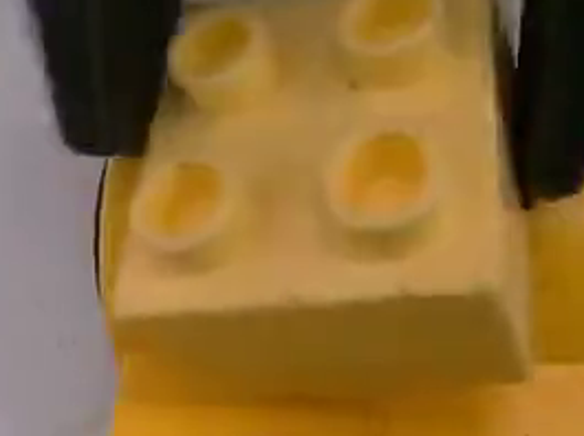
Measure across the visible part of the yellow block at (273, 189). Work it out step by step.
Real span ≈ 3.2 cm
Endpoints: (128, 205), (507, 165)
Span in the image = √((507 - 128)² + (205 - 165)²) = 381 px
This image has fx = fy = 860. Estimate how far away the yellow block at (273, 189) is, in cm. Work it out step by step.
Distance = focal length × real span / span in the image = 860 × 3.2 / 381 = 7.2 cm
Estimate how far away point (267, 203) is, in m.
0.071
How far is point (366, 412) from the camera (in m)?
0.085
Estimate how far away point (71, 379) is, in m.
0.112
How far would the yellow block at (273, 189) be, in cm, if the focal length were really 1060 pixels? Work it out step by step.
Distance = focal length × real span / span in the image = 1060 × 3.2 / 381 = 8.9 cm
